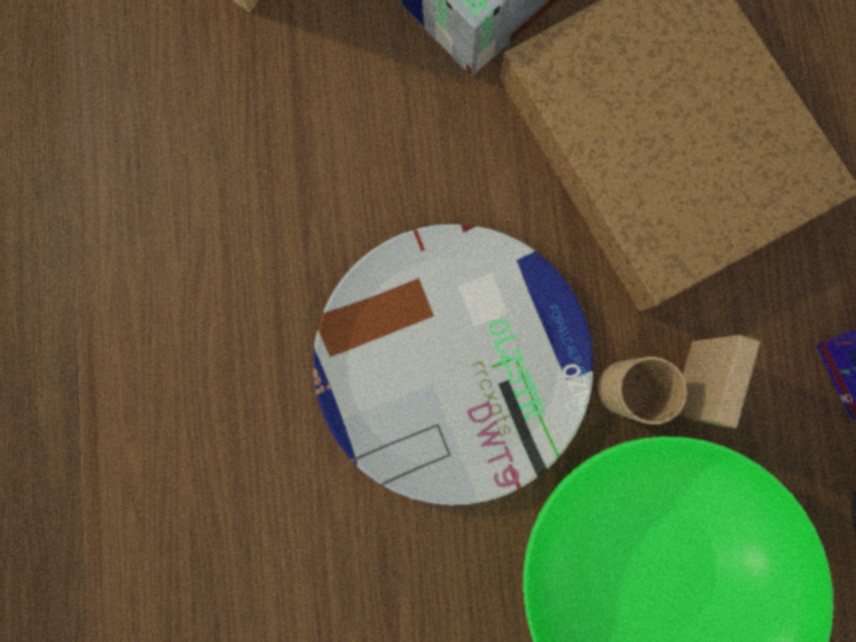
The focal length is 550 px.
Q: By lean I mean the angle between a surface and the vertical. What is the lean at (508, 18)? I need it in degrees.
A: 0
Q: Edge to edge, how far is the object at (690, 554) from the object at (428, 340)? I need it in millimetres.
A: 15
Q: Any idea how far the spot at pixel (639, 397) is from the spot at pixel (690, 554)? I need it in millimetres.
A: 89
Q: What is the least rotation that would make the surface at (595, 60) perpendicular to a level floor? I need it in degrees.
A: 90
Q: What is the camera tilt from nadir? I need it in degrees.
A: 6
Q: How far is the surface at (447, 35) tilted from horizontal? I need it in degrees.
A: 90
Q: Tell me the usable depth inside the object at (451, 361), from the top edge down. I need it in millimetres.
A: 9
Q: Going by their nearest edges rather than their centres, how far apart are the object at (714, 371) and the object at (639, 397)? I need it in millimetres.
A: 12
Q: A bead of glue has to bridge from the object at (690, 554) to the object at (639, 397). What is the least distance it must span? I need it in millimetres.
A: 8
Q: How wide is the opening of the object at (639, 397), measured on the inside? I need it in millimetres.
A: 31
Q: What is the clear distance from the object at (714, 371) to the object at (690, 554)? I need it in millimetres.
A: 10
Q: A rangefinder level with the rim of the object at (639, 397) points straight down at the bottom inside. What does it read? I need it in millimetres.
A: 41
